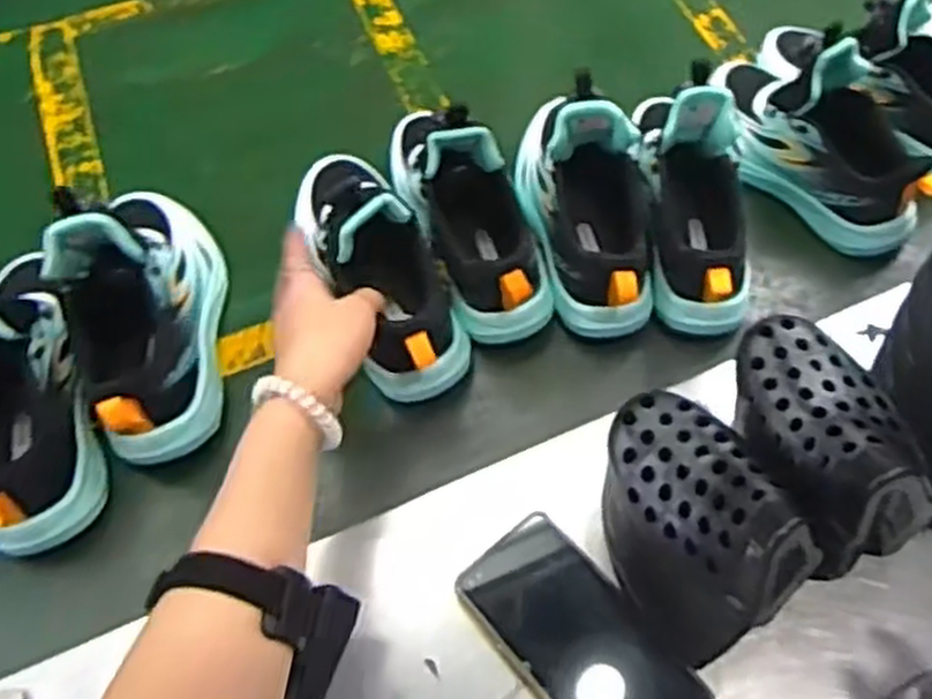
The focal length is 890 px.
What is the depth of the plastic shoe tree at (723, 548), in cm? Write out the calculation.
Edges: (616, 414), (773, 616)
Actual size ≈ 14.5 cm
Size in the image = sqrt((773 - 616)^2 + (616 - 414)^2) = 256 px
Depth = focal length * actual size / size in the image = 890 * 14.5 / 256 = 50.4 cm
